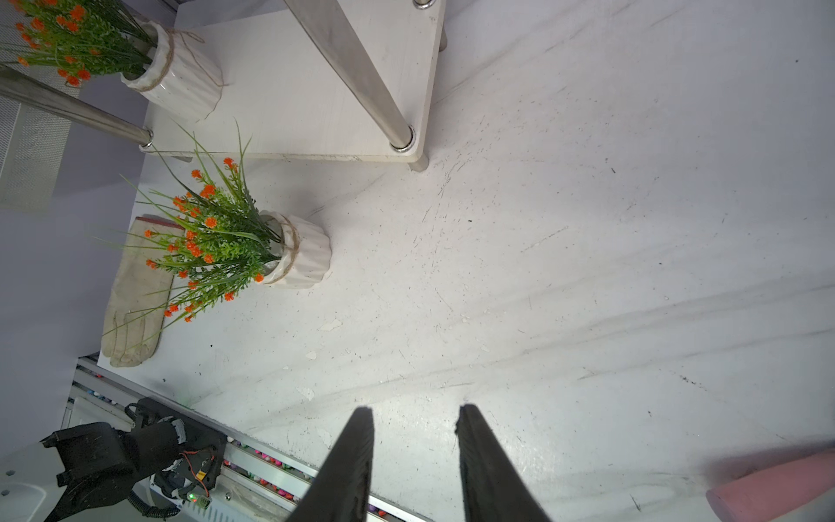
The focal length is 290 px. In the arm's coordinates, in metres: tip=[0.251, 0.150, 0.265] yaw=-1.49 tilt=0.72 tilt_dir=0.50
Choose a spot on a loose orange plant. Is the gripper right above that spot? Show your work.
Loose orange plant: at (235, 243)
Going straight down, the gripper lands at: (488, 346)
Gap right in the image ≈ -0.215 m
Gap up in the image ≈ 0.092 m
Image right, in the arm's axes = (cos(yaw), sin(yaw)) = (cos(-1.49), sin(-1.49)) = (0.081, -0.997)
Image up, in the arm's axes = (-sin(yaw), cos(yaw)) = (0.997, 0.081)
Move = gap right × image right + gap up × image up = -0.215 × (0.081, -0.997) + 0.092 × (0.997, 0.081) = (0.074, 0.222) m
Goal = tip + move = (0.251, 0.150) + (0.074, 0.222) = (0.325, 0.372) m
Length of the move = √(0.074² + 0.222²) = 0.234 m
Lined up (within 0.02 m)? 0.234 ≥ 0.02, so no
